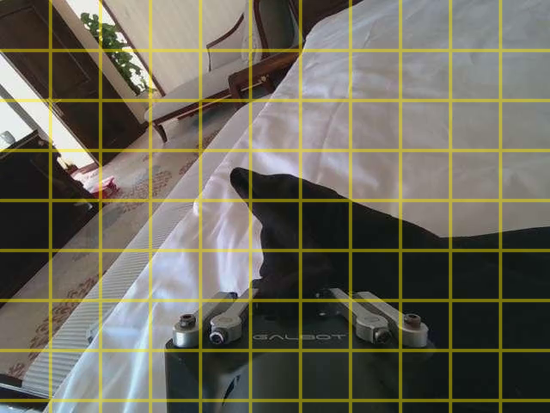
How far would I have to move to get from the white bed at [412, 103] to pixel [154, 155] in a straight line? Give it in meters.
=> 3.539
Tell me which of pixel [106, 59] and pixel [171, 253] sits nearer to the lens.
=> pixel [171, 253]
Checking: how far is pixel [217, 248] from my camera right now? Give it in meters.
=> 0.464
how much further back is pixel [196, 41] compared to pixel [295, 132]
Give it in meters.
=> 3.138
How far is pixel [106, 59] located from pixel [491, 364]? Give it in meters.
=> 5.567
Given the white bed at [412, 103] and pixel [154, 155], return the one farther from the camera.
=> pixel [154, 155]
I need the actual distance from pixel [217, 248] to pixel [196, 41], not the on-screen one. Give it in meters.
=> 3.928
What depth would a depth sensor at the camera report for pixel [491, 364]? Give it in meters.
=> 0.198
